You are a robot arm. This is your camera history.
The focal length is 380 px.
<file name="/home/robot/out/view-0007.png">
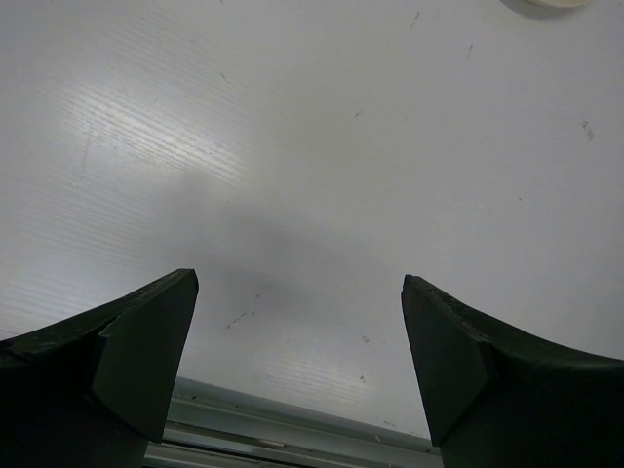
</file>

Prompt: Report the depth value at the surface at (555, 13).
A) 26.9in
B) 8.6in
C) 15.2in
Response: C)

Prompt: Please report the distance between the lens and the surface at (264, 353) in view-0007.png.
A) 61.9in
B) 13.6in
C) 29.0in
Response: B)

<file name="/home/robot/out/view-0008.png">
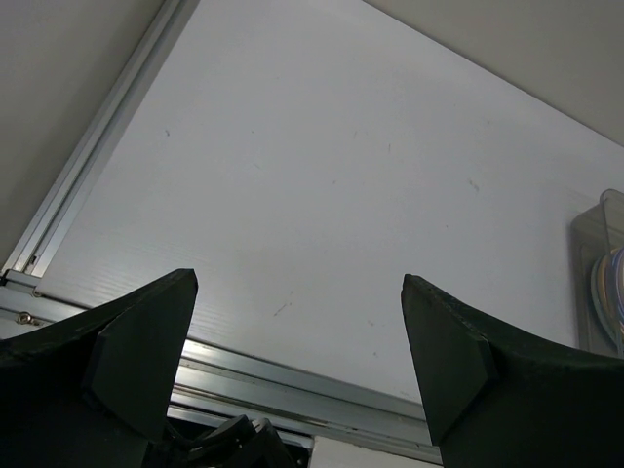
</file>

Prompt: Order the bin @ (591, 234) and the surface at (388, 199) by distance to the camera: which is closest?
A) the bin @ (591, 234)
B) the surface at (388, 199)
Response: B)

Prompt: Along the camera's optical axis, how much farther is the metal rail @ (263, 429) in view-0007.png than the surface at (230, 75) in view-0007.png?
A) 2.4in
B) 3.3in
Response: A)

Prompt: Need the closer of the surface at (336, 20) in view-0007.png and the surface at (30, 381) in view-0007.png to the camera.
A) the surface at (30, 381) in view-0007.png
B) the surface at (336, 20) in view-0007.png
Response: A)

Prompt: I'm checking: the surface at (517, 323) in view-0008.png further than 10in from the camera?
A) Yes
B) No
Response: A)

